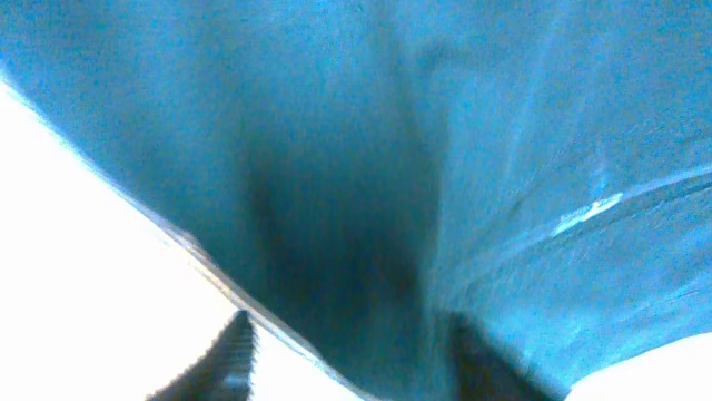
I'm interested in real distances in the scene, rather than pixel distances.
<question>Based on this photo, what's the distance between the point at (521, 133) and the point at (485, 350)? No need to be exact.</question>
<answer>around 98 mm</answer>
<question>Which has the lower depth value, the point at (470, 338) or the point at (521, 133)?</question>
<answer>the point at (470, 338)</answer>
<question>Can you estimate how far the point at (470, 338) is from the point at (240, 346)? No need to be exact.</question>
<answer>around 49 mm</answer>
